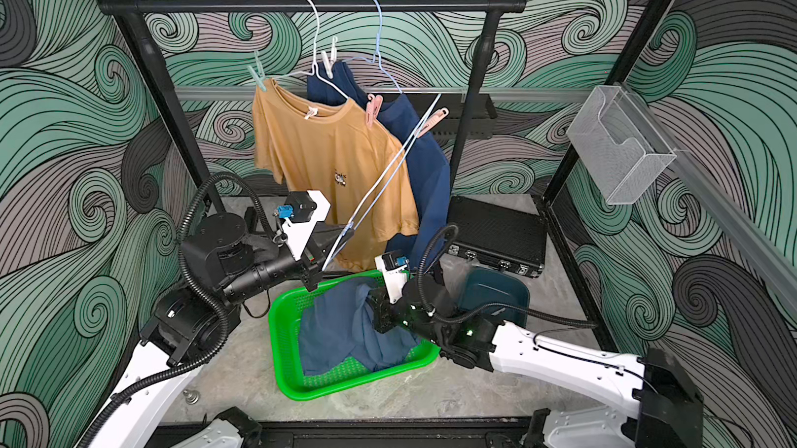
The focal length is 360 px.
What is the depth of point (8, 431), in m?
0.57
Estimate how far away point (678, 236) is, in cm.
77.6
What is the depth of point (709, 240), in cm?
70.2
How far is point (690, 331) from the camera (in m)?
0.75
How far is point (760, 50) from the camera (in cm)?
61.0
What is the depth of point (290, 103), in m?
0.73
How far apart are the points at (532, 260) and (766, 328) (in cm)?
45.3
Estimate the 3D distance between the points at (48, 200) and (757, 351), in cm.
127.7
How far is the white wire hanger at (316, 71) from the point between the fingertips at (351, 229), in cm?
29.5
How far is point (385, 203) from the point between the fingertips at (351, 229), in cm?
17.4
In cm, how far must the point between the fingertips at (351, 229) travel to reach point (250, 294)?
17.5
